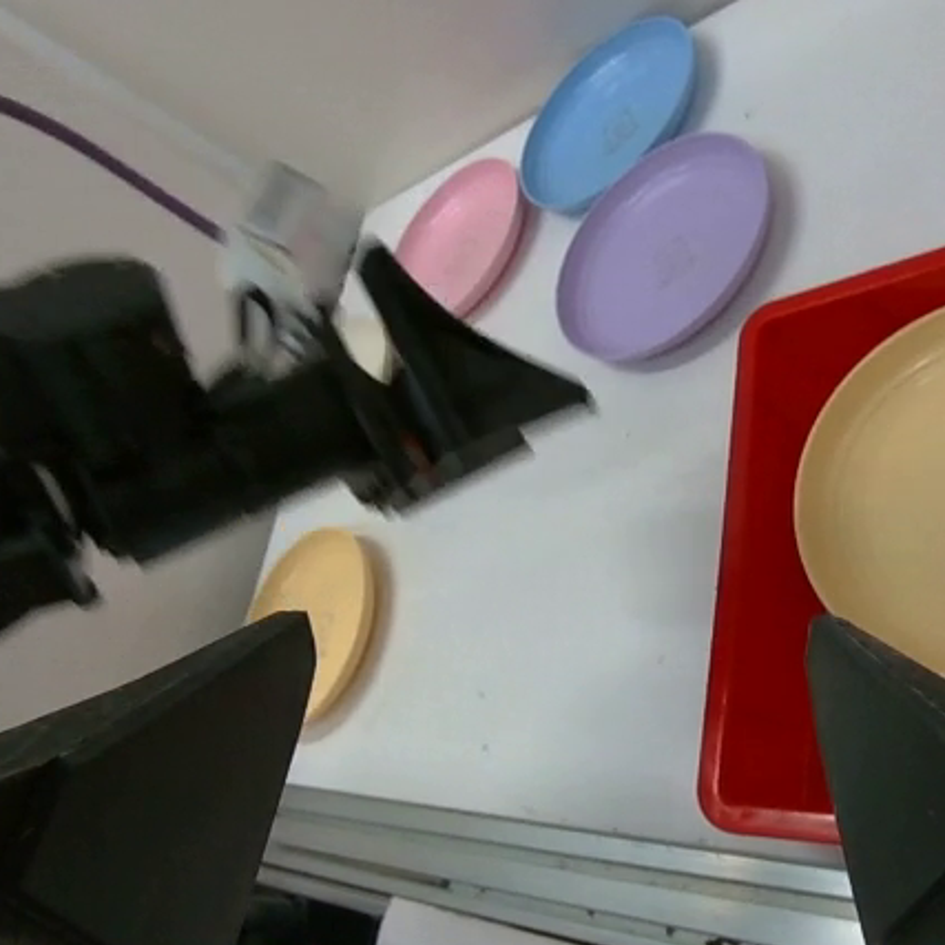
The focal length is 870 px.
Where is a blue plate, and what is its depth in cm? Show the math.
Pixel: (625, 94)
Edge pixels: (522, 185), (692, 42)
Apparent size = √((692 - 522)² + (185 - 42)²) = 222 px
Real size ≈ 20.1 cm
Distance from the camera = focal length · real size / apparent size = 870 · 20.1 / 222 = 78.8 cm
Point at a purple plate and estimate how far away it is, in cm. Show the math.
Pixel: (669, 242)
Edge pixels: (572, 342), (758, 156)
Apparent size = √((758 - 572)² + (342 - 156)²) = 263 px
Real size ≈ 19.9 cm
Distance from the camera = focal length · real size / apparent size = 870 · 19.9 / 263 = 65.8 cm
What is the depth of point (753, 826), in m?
0.387
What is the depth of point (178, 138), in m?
0.980
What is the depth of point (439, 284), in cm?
90.0
